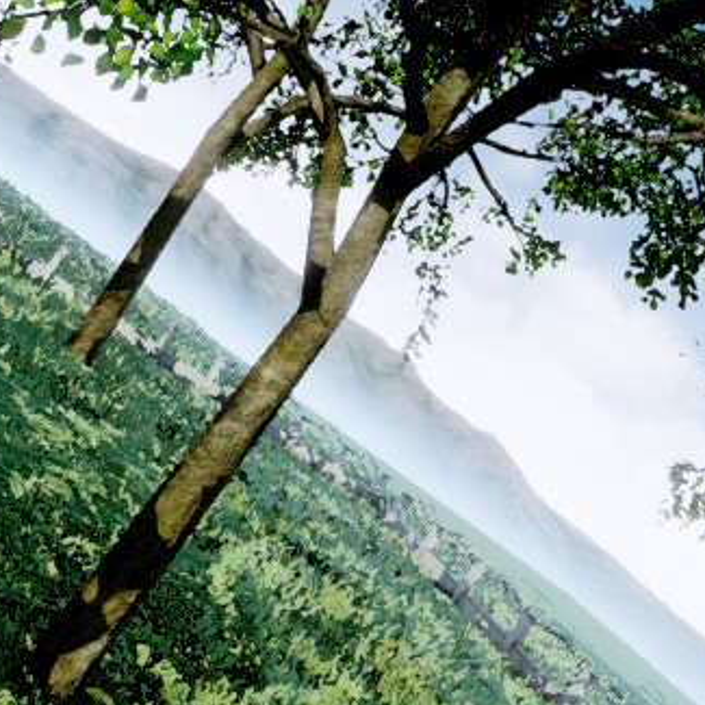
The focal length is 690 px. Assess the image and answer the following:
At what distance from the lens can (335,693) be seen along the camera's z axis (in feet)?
47.3

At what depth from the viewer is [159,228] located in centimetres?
2254

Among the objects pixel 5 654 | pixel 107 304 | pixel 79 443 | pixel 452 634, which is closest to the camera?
pixel 5 654

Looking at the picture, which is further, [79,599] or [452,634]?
[452,634]

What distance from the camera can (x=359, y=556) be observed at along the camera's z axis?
27176 mm

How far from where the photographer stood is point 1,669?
27.1ft

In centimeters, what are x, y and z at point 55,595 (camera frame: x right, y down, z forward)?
(-463, 373, 1047)

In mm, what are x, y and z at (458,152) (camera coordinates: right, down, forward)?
(1314, -2622, 9157)

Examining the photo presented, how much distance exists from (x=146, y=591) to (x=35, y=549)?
3.22 metres

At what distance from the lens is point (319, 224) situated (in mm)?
9655

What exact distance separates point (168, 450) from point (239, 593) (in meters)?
7.00

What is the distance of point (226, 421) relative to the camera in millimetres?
9269

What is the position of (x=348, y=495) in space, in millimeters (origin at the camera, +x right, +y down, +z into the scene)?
(-583, 7786, 39722)

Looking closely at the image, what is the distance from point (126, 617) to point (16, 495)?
14.6ft

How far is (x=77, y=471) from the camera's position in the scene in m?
15.0

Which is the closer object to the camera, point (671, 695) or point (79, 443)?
point (79, 443)

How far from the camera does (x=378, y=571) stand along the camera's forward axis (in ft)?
89.2

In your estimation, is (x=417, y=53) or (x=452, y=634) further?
(x=452, y=634)

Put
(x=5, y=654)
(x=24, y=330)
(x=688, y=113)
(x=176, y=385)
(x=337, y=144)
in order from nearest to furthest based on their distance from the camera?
(x=5, y=654) < (x=337, y=144) < (x=688, y=113) < (x=24, y=330) < (x=176, y=385)

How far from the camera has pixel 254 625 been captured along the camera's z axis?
1500 centimetres

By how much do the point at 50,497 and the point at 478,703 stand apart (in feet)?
43.8

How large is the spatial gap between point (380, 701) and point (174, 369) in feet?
67.8

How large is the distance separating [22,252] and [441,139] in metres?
25.1
